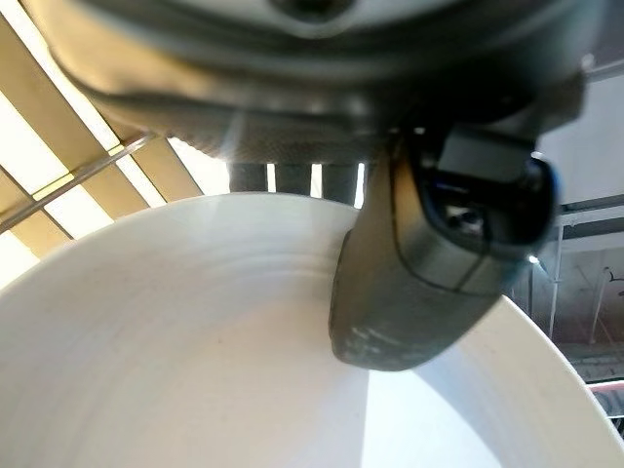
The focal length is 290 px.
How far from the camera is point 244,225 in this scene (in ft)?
0.29

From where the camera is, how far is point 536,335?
0.344 ft

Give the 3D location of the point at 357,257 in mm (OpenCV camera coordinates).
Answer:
(8, 3, 72)

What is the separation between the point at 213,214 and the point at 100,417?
2.61 inches

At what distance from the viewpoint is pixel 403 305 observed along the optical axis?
63mm

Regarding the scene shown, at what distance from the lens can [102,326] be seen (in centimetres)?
8.4

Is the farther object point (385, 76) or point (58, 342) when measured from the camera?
point (58, 342)

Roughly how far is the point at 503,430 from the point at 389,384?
1.58 inches

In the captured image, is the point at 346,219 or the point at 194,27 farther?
the point at 346,219

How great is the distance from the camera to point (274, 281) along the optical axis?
0.330 feet

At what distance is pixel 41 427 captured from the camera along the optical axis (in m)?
0.07

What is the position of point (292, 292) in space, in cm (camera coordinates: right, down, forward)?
(-1.1, 1.6, 10.3)

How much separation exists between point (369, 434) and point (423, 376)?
28 millimetres

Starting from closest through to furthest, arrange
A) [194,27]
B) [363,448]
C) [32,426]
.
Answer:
[194,27]
[32,426]
[363,448]

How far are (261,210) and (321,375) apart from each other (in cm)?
5.9

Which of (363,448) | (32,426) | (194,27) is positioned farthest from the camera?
(363,448)

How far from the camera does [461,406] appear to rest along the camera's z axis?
10.6 cm

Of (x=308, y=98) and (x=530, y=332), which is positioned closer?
(x=308, y=98)

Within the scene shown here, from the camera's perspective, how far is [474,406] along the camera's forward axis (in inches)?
4.08

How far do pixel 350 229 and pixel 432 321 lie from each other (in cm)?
3.7

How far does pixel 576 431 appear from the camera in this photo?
3.72 inches

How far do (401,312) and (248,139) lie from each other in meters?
0.05

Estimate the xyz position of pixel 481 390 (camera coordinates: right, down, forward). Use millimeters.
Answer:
(54, 50, 102)
